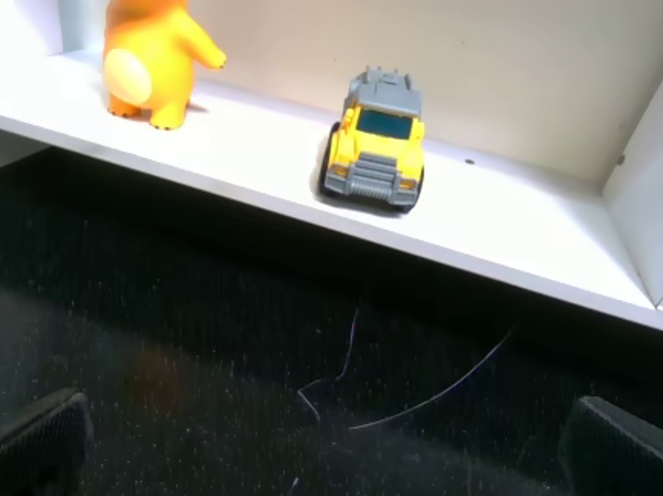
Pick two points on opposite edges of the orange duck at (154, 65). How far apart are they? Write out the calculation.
Real size ≈ 8.6 cm
Edge pixels: (103, 65), (224, 65)
Size in pixels = 224 − 103 = 121 px
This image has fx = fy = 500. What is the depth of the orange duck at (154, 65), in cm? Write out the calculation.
Distance from the camera = focal length × real size ÷ size in pixels = 500 × 8.6 ÷ 121 = 35.5 cm
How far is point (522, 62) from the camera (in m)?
0.400
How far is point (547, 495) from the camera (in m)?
0.270
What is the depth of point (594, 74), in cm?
38.9
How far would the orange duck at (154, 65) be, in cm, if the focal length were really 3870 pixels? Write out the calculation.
Distance from the camera = focal length × real size ÷ size in pixels = 3870 × 8.6 ÷ 121 = 275.1 cm
